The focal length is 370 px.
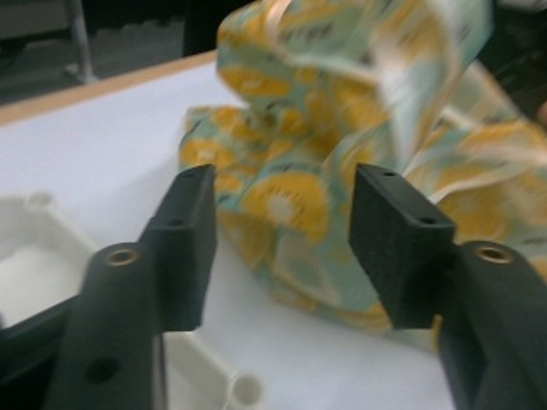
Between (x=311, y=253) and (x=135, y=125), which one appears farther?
(x=135, y=125)

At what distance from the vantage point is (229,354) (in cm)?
20.6

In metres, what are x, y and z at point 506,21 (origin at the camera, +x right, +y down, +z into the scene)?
(0.180, -0.142, 0.291)

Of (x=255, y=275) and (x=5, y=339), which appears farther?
(x=255, y=275)

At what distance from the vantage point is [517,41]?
293mm

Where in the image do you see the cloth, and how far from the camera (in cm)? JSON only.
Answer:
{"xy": [308, 195], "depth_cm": 18.5}

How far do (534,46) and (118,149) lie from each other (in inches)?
13.48

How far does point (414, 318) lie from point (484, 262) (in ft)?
0.070

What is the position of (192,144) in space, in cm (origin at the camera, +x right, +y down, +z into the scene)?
(-6.3, -4.7, 28.5)

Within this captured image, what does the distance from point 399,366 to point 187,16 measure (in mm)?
1435

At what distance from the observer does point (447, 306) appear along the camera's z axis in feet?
0.258

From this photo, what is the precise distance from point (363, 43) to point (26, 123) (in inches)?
12.17

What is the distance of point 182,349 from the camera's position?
17.6cm

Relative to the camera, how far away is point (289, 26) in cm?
18.7

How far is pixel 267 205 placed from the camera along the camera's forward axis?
0.625ft

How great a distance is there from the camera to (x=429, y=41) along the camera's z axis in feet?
0.583

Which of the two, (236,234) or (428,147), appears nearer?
(428,147)

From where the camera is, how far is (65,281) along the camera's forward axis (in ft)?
0.710
